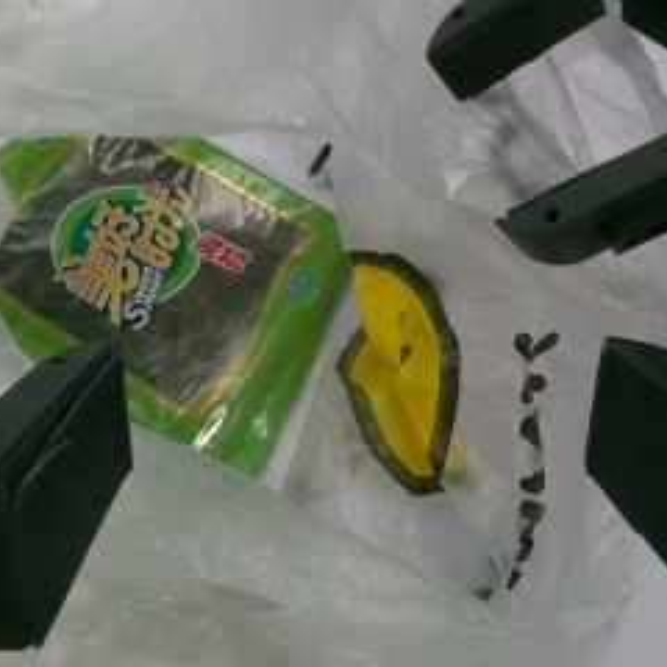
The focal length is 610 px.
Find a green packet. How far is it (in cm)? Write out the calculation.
Position in the image: (162, 251)
Edges: (15, 210), (316, 349)
Size in pixels = sqrt((316 - 15)^2 + (349 - 210)^2) = 332 px
True size: about 11.3 cm
Depth = focal length * true size / size in pixels = 610 * 11.3 / 332 = 20.8 cm
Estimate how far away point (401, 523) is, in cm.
20.0
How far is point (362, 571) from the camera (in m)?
0.187
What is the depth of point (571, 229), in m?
0.117
